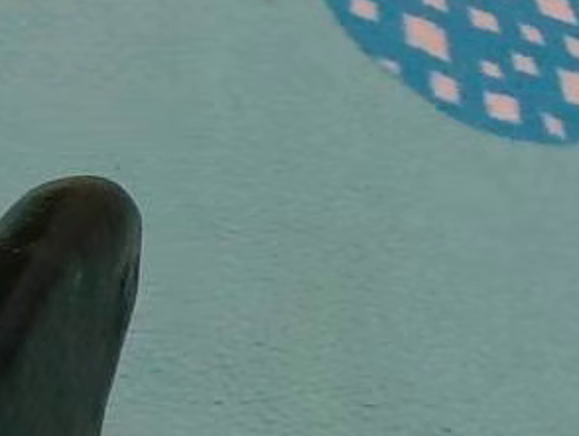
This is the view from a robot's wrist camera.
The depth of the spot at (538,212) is 231mm.
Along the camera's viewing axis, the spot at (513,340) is 196mm out.
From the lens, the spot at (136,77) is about 204mm away.
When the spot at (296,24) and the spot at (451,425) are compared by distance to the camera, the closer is the spot at (451,425).
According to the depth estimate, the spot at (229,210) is 189mm from the camera.
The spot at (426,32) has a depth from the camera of 267mm.
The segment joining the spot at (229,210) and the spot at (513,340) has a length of 76mm.
